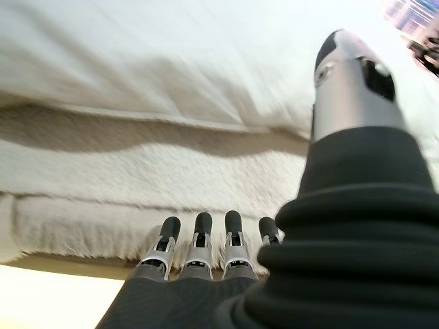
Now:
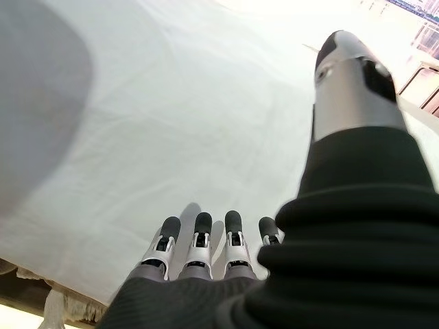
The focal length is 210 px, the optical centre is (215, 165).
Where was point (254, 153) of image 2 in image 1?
[248, 26]
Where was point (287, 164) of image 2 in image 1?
[284, 44]
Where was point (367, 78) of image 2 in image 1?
on the gripper
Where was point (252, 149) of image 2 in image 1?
[245, 20]
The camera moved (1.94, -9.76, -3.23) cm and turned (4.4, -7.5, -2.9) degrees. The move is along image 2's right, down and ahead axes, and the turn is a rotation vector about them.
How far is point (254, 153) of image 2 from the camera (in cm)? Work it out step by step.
Match in image 1: (248, 26)
Lens distortion: small
Without the rotation = (248, 26) rotated by (-4.4, 7.5, 2.9) degrees = (281, 47)
Disparity in y = 47 - 153 = -106 px
Pixels from centre = 47 - 165 = -118 px
Depth = (focal length * move down - pixels from centre * move ahead) / disparity = (210 * (-9.76) - (-118) * (-3.23)) / (-106) = (-2049.6 - 381.14) / (-106) = -2430.74 / (-106) = 22.9 cm
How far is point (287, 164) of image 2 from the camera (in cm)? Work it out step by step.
Match in image 1: (284, 44)
Lens distortion: small
Without the rotation = (284, 44) rotated by (-4.4, 7.5, 2.9) degrees = (318, 63)
Disparity in y = 63 - 164 = -101 px
Pixels from centre = 63 - 165 = -102 px
Depth = (focal length * move down - pixels from centre * move ahead) / disparity = (210 * (-9.76) - (-102) * (-3.23)) / (-101) = (-2049.6 - 329.46) / (-101) = -2379.06 / (-101) = 23.6 cm
